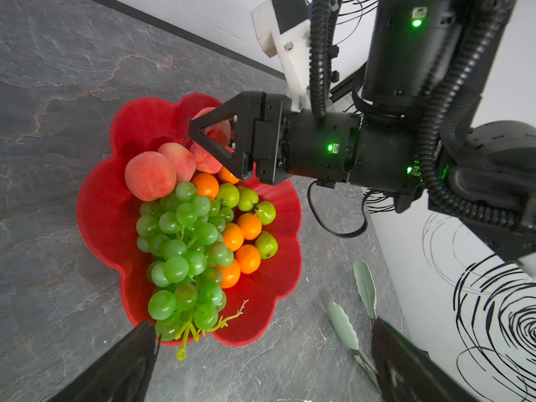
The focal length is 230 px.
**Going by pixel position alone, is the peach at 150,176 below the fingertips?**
No

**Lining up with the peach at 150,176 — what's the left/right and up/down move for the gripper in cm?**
Left 9 cm and up 1 cm

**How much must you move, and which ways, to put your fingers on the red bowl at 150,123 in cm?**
Left 11 cm, up 5 cm and forward 18 cm

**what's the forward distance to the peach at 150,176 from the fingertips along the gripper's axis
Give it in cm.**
12 cm

